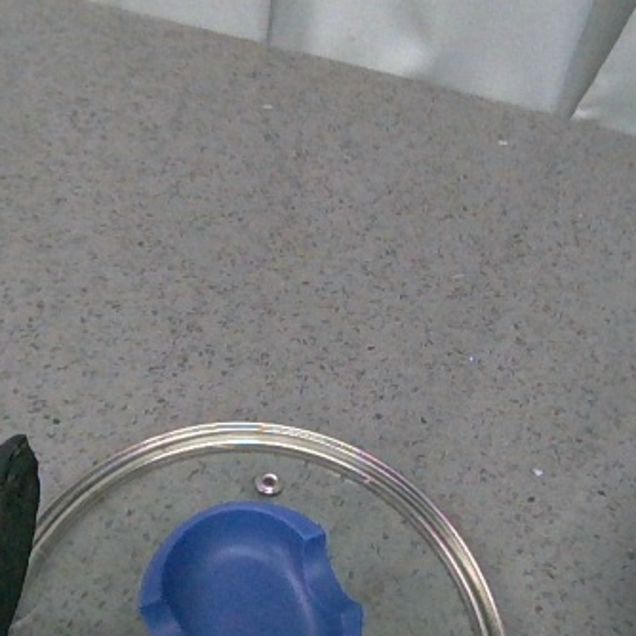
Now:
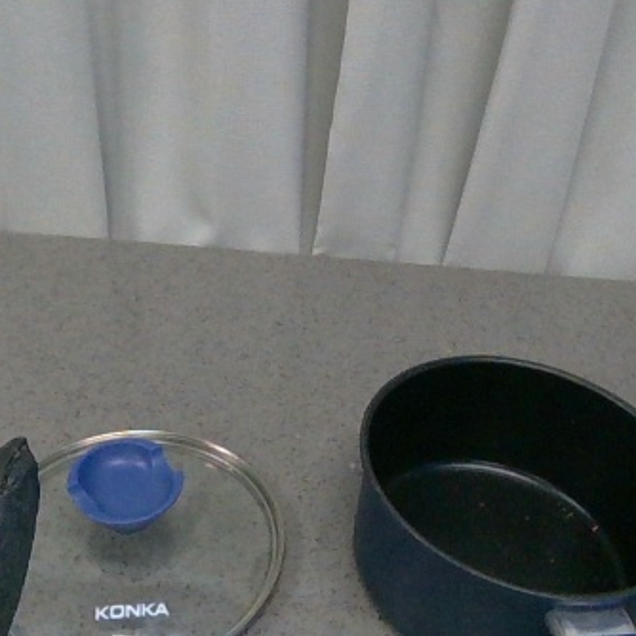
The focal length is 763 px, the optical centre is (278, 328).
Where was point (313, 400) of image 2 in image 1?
[567, 402]
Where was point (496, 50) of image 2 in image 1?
out of view
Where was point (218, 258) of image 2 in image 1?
[427, 101]
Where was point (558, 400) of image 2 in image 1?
out of view
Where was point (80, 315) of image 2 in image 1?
[211, 171]
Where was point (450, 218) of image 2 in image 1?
out of view
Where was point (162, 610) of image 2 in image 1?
out of view
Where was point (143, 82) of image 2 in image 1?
out of view
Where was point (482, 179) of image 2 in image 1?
out of view
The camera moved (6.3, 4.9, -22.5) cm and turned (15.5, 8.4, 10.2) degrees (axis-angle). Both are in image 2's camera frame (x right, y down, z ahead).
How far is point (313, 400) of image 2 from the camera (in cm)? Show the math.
Match in image 1: (567, 402)
Lens distortion: small
With the camera's turn undone = (567, 402) rotated by (-15.5, -8.4, -10.2) degrees = (484, 567)
Parallax in x = 484 - 313 = 171 px
Pixels from centre = 484 - 278 = 206 px
Depth = (focal length × move right - pixels from centre × move ahead) / parallax = (763 × 6.3 - 206 × (-22.5)) / 171 = (4806.9 - (-4635)) / 171 = 9441.9 / 171 = 55.2 cm
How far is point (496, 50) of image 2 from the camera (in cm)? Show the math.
Match in image 1: out of view, so can't triangulate
Depth by eye ≈ 62.0 cm
